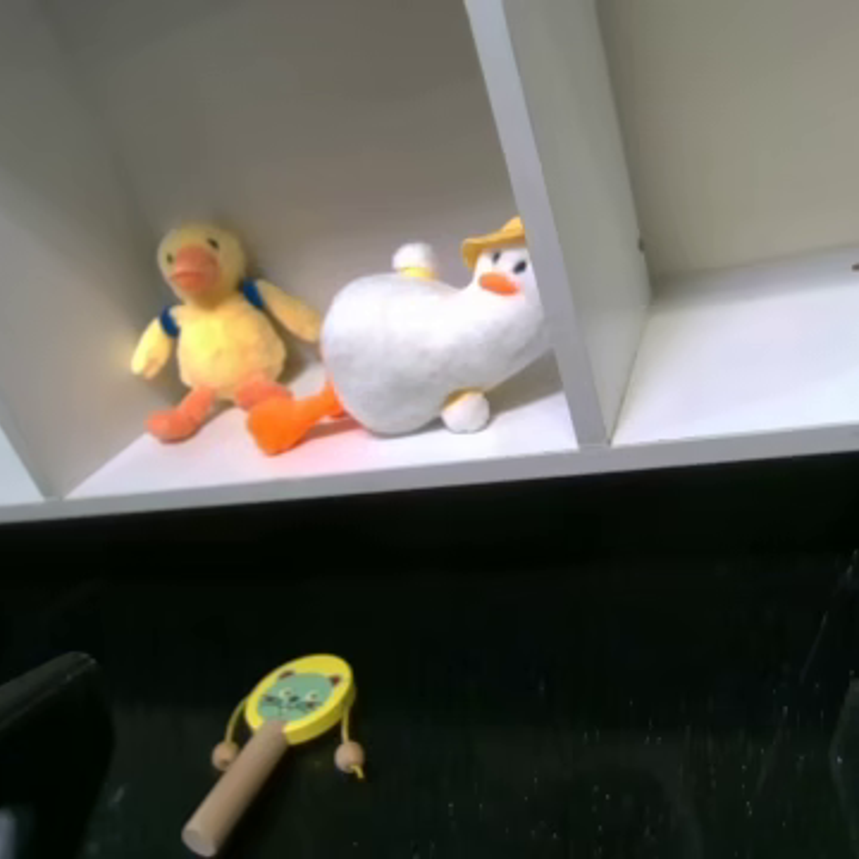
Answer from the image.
Quick one: lateral offset from the jaws to the white goose plush at (425, 342)?

Left 1.2 inches.

Quick one: lateral offset from the jaws to the yellow duck plush at (218, 325)?

Left 6.5 inches.

Quick one: lateral offset from the jaws to the small yellow rattle drum?

Left 3.3 inches.

Range to the yellow duck plush at (218, 325)?

Around 18.5 inches.

Up-down offset from the TCP line to the small yellow rattle drum, per the wrist camera?

Down 7.5 inches.

